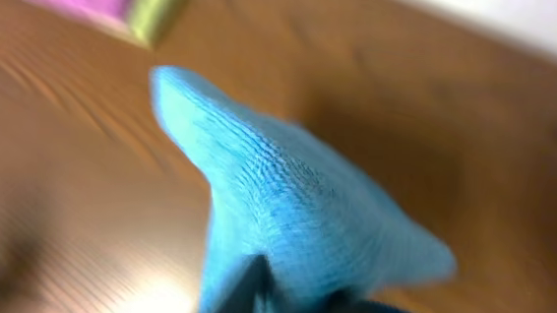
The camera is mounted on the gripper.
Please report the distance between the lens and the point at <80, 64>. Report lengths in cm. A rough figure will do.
Depth: 43 centimetres.
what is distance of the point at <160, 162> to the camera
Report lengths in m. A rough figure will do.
The point at <160, 162> sits about 0.38 metres away.
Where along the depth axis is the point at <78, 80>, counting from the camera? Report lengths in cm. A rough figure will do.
I'd estimate 42 centimetres.
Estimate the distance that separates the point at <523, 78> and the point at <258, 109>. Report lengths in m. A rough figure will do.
~0.31 metres
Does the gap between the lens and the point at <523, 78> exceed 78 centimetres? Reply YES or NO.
NO
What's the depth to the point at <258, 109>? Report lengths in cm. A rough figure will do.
That's 38 centimetres.
